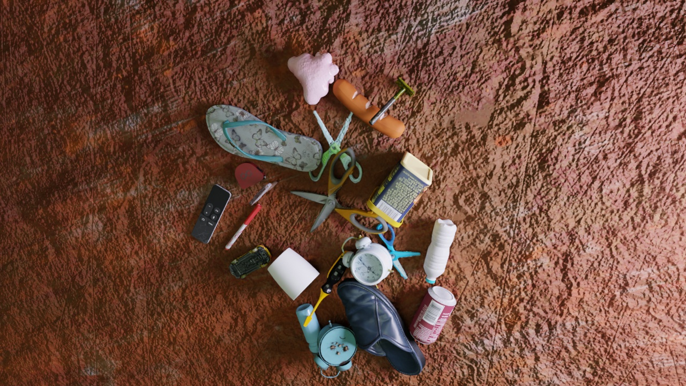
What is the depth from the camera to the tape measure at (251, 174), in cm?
106.5
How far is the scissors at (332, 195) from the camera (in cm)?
101.8
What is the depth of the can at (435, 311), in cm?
103.4
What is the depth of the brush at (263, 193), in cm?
99.7
